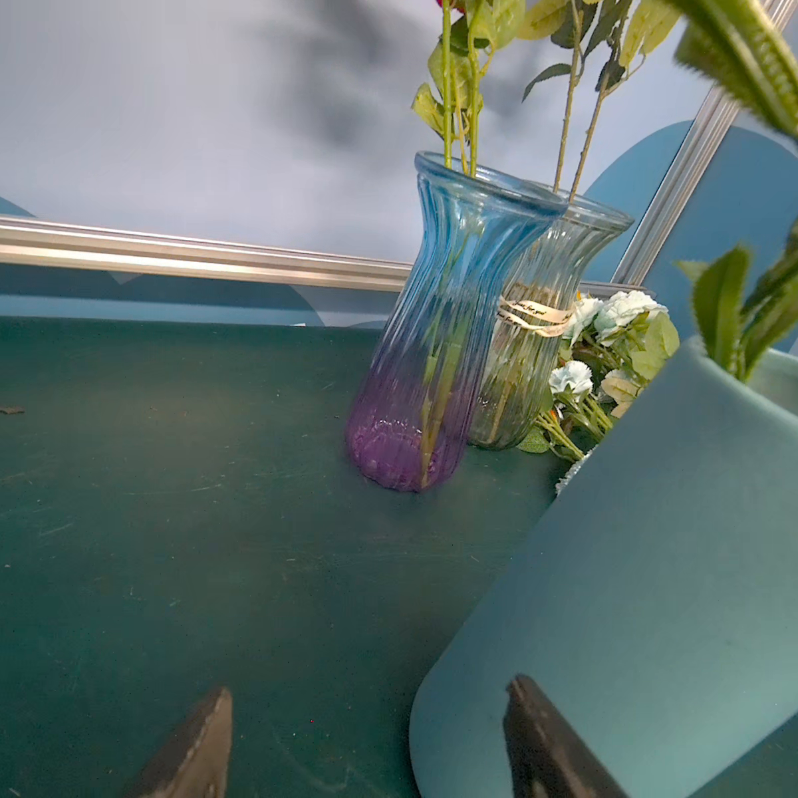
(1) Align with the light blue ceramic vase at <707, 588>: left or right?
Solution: right
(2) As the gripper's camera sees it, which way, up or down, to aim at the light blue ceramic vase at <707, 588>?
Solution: up
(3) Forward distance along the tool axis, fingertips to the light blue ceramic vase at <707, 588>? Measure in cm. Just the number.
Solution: 1.5
